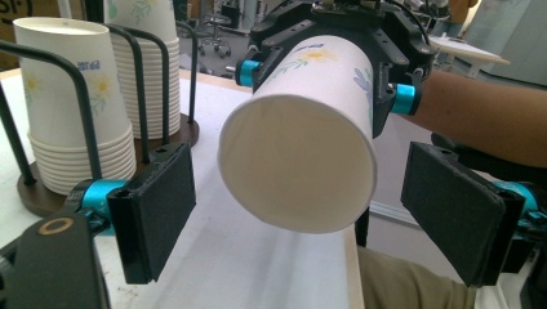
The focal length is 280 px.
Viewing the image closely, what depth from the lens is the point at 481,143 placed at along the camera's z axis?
30.9 cm

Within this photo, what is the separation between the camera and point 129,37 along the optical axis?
22.4cm

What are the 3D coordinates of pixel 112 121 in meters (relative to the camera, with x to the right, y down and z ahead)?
(-0.126, -0.026, 0.217)

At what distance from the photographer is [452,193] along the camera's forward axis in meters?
0.08

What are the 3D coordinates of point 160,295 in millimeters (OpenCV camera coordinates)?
(-74, 92, 181)

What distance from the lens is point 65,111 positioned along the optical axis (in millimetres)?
192

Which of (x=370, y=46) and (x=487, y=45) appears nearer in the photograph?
(x=370, y=46)

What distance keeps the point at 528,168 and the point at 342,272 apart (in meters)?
0.28

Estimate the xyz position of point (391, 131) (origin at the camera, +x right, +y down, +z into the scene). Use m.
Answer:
(0.874, -0.168, 2.075)

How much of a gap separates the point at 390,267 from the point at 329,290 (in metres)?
0.17

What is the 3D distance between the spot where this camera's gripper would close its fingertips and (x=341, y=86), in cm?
3.7

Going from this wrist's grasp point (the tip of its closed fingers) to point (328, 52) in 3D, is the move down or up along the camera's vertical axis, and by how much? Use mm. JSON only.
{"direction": "up", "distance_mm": 55}

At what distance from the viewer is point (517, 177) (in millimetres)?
337

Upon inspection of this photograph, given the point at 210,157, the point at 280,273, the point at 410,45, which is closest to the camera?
the point at 410,45

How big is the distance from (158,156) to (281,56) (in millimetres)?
103

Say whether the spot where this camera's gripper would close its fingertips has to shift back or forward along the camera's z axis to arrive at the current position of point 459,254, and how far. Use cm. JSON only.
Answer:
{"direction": "back", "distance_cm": 3.8}

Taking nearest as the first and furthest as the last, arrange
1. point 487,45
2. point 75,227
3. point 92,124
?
1. point 75,227
2. point 92,124
3. point 487,45

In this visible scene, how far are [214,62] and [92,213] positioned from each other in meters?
3.02

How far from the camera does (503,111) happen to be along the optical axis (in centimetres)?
28.7

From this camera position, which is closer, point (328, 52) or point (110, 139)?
point (328, 52)

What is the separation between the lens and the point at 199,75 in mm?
586

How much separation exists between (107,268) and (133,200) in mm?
163

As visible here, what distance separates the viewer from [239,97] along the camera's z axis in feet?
1.68

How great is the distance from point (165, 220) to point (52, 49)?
0.17 meters

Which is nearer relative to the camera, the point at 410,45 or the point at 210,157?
the point at 410,45

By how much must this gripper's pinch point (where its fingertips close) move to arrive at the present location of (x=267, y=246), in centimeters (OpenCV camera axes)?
(-1.5, 6.8, 11.7)

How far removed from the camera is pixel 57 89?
0.18 metres
